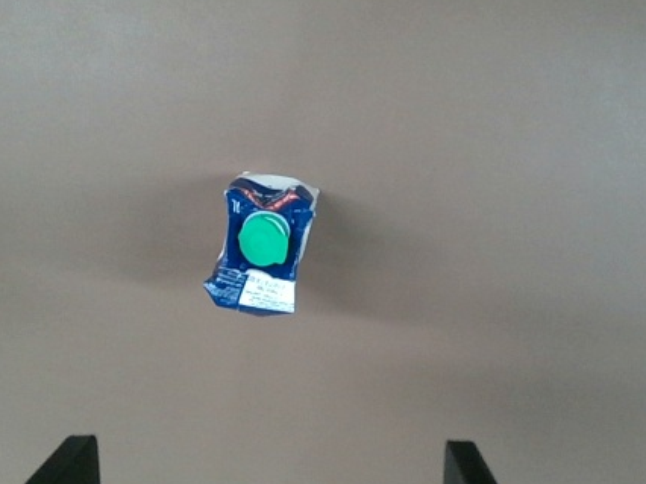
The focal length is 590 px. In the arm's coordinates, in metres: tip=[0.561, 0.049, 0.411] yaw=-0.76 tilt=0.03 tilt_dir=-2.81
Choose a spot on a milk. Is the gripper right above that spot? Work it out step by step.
Milk: pixel (263, 246)
Going straight down, the gripper lands at: (307, 240)
Error right in the picture ≈ -0.023 m
Error up in the picture ≈ 0.026 m
Picture right, in the arm's axes = (cos(yaw), sin(yaw)) = (cos(-0.76), sin(-0.76)) = (0.725, -0.689)
Picture up, in the arm's axes = (-sin(yaw), cos(yaw)) = (0.689, 0.725)
Move = error right · picture right + error up · picture up = -0.023 · (0.725, -0.689) + 0.026 · (0.689, 0.725) = (0.001, 0.035) m
New position = tip + move = (0.561, 0.049) + (0.001, 0.035) = (0.562, 0.084) m
Length of the move = √(0.001² + 0.035²) = 0.035 m
Lined up (within 0.02 m)? 0.035 ≥ 0.02, so no
